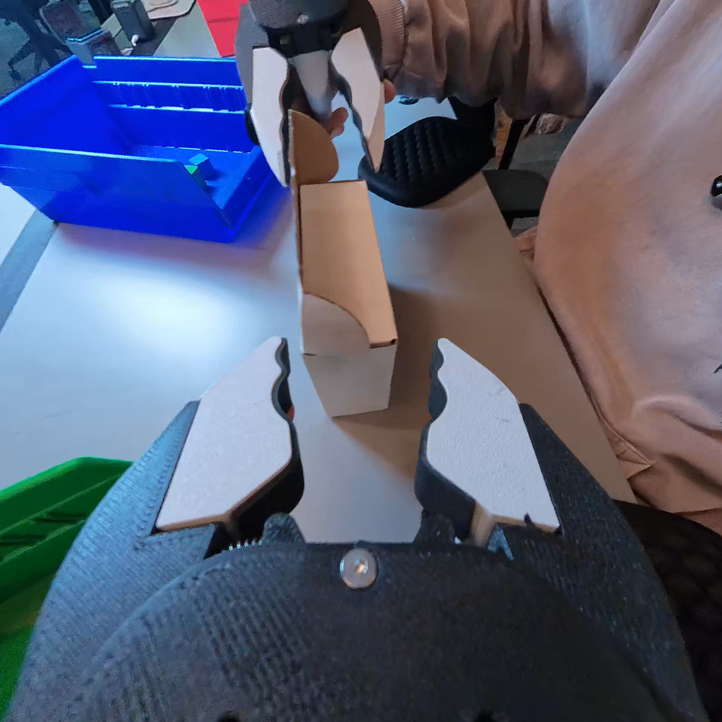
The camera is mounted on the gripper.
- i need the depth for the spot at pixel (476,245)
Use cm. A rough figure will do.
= 34
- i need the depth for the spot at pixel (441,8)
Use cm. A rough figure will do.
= 30
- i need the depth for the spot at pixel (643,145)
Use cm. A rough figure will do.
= 25
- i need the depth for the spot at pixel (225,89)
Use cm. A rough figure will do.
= 39
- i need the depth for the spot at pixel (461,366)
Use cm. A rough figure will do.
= 11
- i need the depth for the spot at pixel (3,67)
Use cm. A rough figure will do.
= 256
